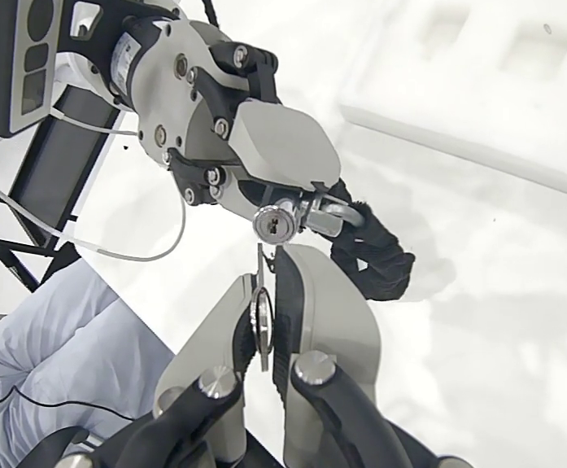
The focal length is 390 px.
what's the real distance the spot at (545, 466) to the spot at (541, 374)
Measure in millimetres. Around 77 millimetres, point to point.
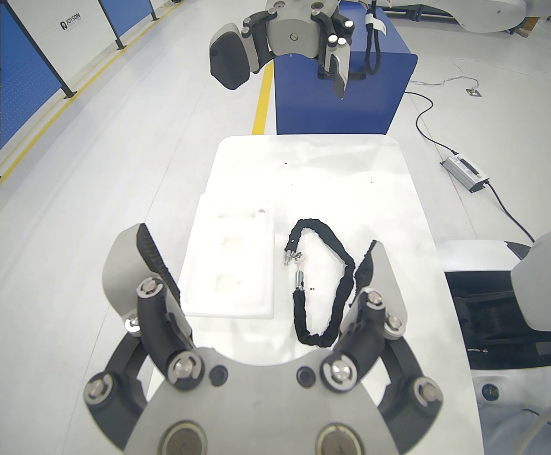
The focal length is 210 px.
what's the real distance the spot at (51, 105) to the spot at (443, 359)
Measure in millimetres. Around 4078 millimetres, point to point.
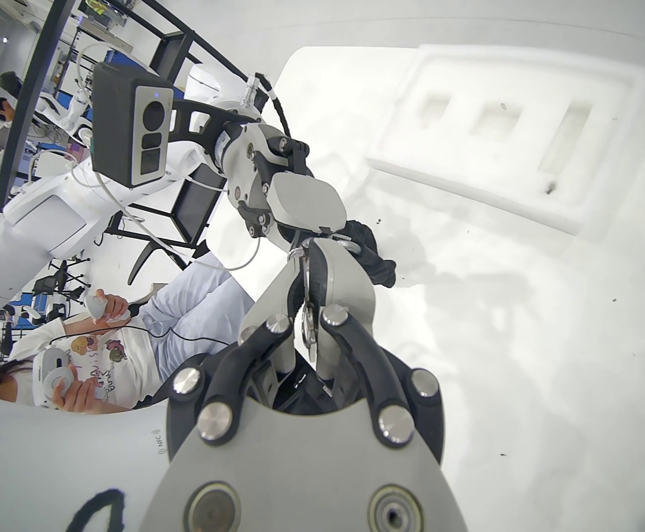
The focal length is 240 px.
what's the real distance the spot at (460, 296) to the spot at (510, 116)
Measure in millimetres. Around 255 millimetres, point to point.
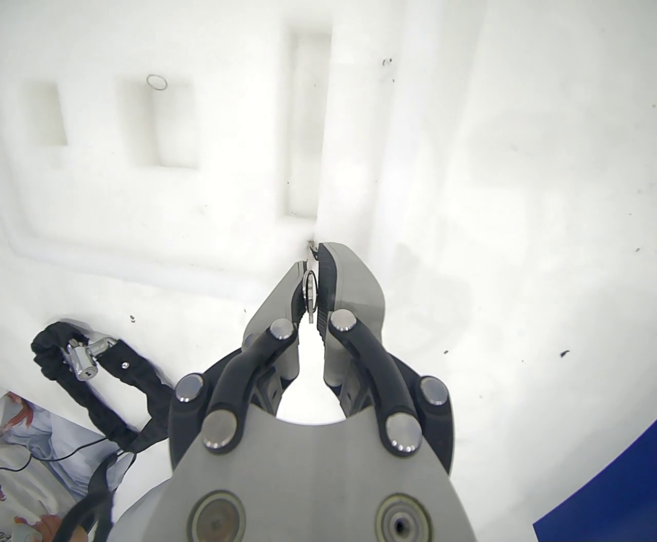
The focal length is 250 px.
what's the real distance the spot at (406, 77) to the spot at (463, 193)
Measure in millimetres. Around 78 millimetres, point to point.
